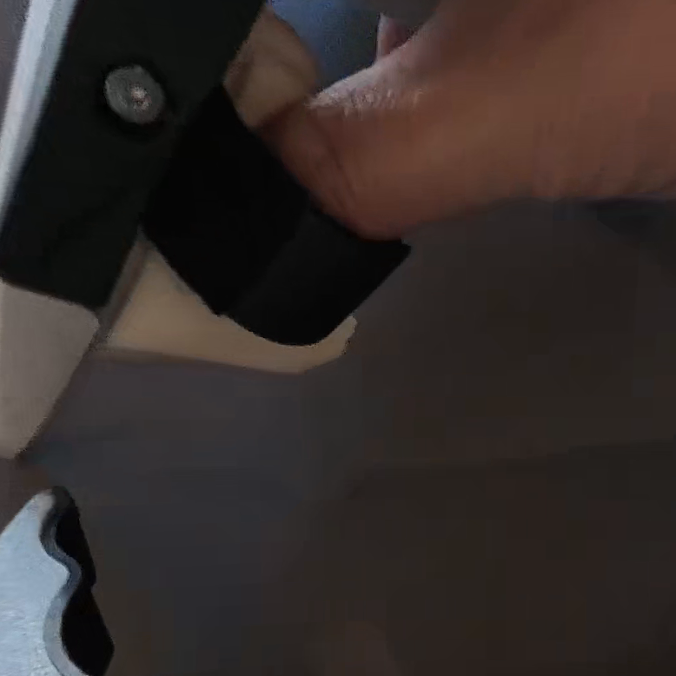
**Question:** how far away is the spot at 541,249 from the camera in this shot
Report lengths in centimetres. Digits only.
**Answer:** 15.6

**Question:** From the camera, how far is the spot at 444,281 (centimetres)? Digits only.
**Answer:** 15.8

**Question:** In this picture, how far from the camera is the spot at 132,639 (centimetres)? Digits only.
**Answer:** 13.8

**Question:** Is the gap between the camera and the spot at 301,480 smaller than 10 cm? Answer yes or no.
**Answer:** No

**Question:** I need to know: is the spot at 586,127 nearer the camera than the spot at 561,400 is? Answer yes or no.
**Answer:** Yes

